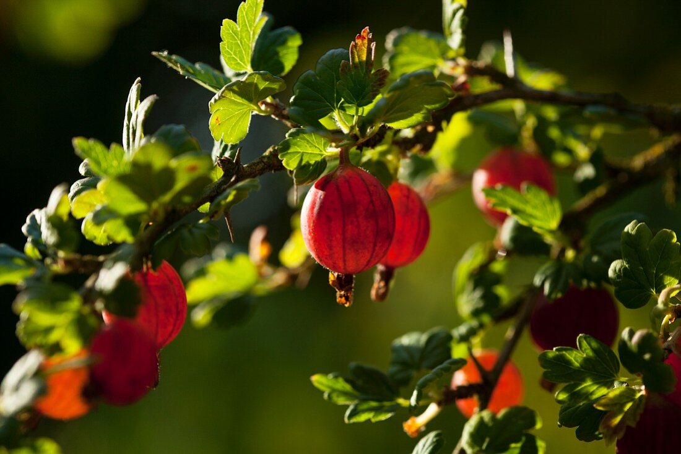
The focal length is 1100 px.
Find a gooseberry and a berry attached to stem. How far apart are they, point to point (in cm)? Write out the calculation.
Gooseberry: at (348, 219), depth ~ 18.7 cm
Berry attached to stem: at (402, 236), depth ~ 21.1 cm
Difference in the image plane ~ 1.1 cm
Depth difference = 21.1 - 18.7 = 2.4 cm
Distance = sqrt(difference in the image plane**2 + depth difference**2) = sqrt(1.1**2 + 2.4**2) = 2.6 cm
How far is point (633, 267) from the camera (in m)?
0.19
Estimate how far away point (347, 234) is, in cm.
18.8
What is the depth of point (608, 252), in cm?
22.3
